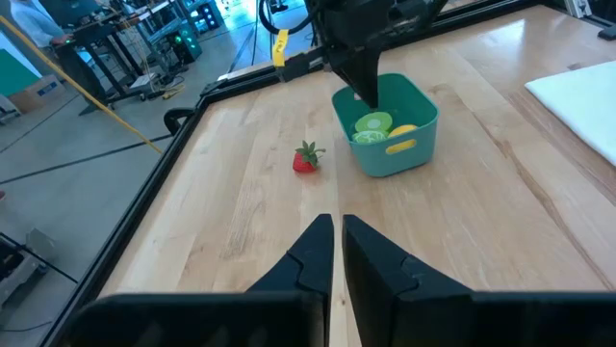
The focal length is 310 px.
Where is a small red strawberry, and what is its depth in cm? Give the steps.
Location: (306, 159)
Edges: (299, 171), (314, 143)
Size in pixels = √((314 - 299)² + (171 - 143)²) = 32 px
Physical size ≈ 4.2 cm
Distance = focal length × physical size / size in pixels = 310 × 4.2 / 32 = 40.7 cm
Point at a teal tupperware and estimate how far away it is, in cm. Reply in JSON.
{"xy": [405, 102], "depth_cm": 42.1}
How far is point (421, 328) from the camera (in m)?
0.049
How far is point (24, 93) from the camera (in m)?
4.604
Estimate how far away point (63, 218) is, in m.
2.231
